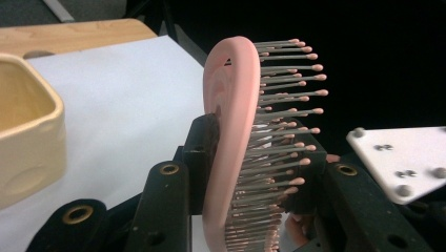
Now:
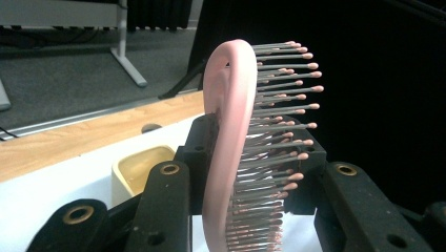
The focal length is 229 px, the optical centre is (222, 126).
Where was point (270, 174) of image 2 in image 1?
moved
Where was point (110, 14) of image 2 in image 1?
out of view
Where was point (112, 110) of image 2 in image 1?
hidden
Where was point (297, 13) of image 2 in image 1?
out of view
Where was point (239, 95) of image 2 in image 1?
moved
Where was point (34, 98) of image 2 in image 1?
out of view
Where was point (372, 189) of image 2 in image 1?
on the gripper
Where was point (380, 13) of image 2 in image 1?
out of view
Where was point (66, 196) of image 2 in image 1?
out of view
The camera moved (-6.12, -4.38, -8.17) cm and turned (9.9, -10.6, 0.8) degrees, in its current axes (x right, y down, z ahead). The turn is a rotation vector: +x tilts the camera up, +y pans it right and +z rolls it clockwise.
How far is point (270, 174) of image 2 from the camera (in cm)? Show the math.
Same point in image 1: it moved, so can't triangulate
Depth by eye ≈ 8.0 cm
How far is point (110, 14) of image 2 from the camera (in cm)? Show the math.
Same point in image 1: out of view, so can't triangulate
Depth by eye ≈ 151.6 cm
